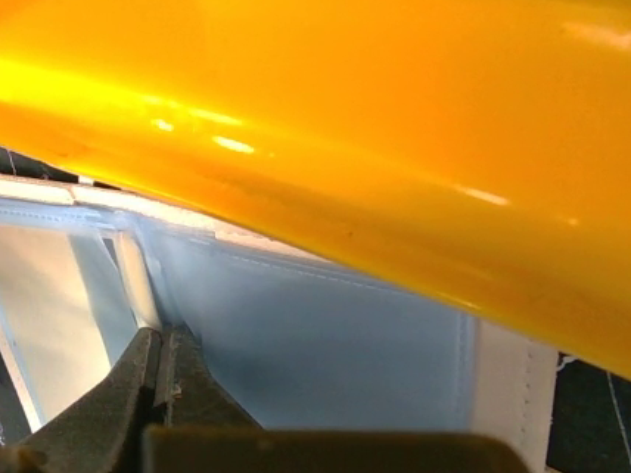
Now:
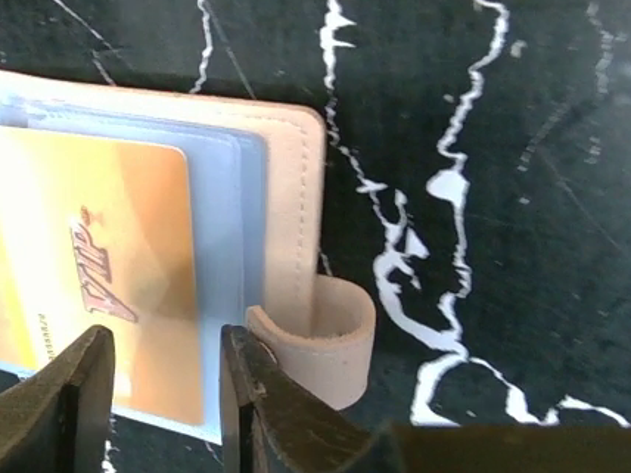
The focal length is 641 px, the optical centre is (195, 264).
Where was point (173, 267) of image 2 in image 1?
out of view
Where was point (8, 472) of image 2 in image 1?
on the gripper
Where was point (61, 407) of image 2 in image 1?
on the gripper
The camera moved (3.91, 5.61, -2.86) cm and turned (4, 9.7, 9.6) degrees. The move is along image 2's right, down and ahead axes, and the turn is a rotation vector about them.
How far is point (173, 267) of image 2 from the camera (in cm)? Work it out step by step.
In image 1: out of view, so can't triangulate
Depth by eye ≈ 15.8 cm
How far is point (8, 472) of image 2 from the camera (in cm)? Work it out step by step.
In image 1: it moves with the camera, so can't triangulate
Depth by eye ≈ 7.1 cm
